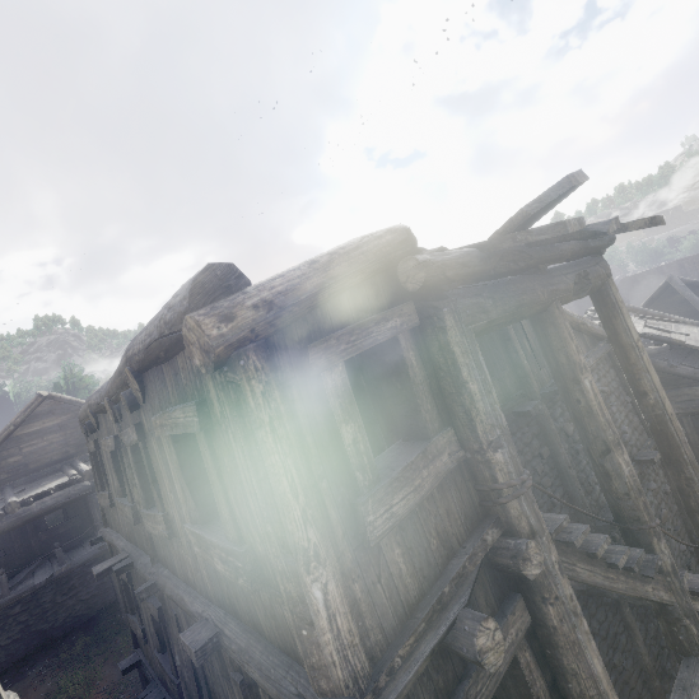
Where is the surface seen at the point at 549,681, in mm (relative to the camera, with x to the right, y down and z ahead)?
(1803, 3015, 3904)

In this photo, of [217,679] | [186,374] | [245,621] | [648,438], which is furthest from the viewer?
[648,438]

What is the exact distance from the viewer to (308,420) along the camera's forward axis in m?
3.03

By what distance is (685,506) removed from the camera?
7.08m

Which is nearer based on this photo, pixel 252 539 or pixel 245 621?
pixel 252 539

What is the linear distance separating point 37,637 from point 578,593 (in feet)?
58.5

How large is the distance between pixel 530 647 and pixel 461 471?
165 cm

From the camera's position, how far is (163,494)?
484cm

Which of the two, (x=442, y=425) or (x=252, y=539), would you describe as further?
(x=442, y=425)

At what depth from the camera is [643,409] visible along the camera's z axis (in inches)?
277

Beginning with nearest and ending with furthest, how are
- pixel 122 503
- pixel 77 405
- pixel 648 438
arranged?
pixel 122 503 → pixel 648 438 → pixel 77 405

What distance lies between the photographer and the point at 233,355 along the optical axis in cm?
273

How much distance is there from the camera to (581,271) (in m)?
6.08

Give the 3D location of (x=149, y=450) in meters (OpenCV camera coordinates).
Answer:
(-2.44, 1.22, 4.90)

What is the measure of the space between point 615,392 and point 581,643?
356 inches

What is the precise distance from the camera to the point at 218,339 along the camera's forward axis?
2627 mm

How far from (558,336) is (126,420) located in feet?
19.7

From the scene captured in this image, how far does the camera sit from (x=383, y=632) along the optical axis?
115 inches

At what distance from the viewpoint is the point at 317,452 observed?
3.01m

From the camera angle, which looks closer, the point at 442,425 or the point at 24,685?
the point at 442,425

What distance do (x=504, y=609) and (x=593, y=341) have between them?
31.8 feet

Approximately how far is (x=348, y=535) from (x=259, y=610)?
108 cm

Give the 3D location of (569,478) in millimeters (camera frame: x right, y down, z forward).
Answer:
(4460, 2608, 8615)
